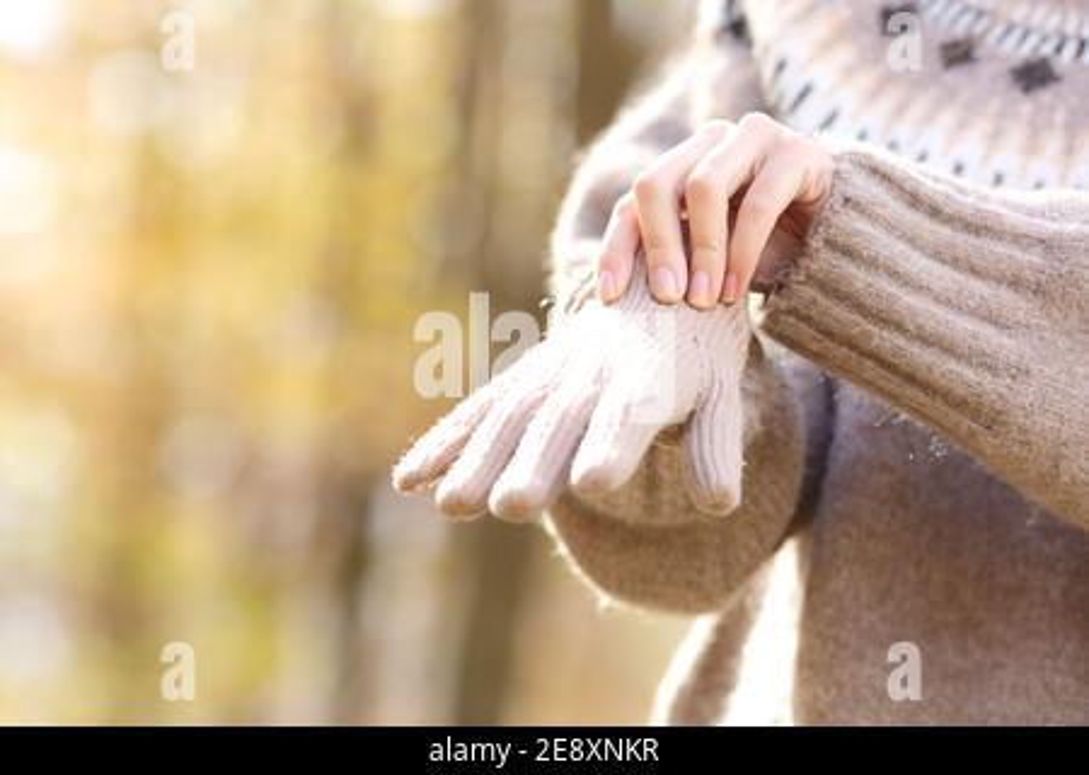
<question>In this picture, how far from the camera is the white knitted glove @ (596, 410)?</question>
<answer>152.3 centimeters</answer>
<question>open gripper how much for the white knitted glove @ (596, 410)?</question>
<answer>8.9 centimeters</answer>
